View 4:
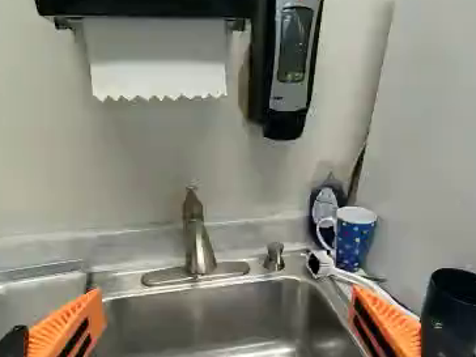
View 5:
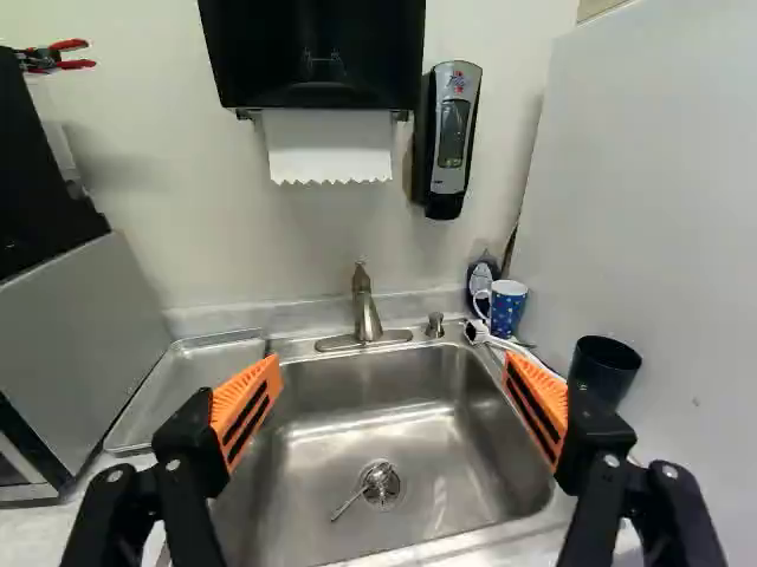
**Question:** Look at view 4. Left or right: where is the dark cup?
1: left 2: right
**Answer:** 2

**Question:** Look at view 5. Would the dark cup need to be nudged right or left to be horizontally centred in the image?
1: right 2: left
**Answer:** 2

